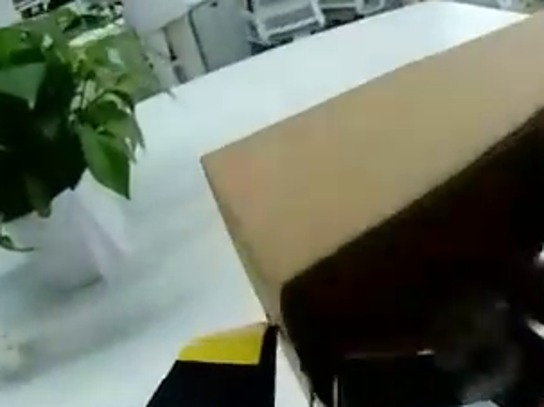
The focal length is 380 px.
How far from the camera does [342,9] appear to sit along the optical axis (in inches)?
107.58

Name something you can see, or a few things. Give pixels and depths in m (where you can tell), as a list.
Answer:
- potted green plant (20, 126): 0.287 m
- brown cardboard shoe box lid (424, 144)

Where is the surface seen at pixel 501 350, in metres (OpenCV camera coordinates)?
(0.135, 0.094, 0.187)

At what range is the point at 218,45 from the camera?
2.844 meters

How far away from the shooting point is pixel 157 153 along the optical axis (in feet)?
2.116

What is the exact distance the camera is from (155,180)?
572 millimetres

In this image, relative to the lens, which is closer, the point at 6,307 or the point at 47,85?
the point at 47,85

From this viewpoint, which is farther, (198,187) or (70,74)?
(198,187)

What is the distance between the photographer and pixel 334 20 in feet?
9.208

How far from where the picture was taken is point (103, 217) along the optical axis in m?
0.415

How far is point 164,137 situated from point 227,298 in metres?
0.419

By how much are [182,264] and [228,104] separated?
1.348ft

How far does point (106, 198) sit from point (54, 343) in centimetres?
18.9

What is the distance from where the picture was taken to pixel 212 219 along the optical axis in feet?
1.526

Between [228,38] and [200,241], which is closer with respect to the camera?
[200,241]

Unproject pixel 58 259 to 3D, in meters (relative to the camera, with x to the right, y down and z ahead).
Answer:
(-0.246, 0.070, 0.388)

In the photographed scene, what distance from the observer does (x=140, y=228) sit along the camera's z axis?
19.16 inches

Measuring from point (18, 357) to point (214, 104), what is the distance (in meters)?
0.587
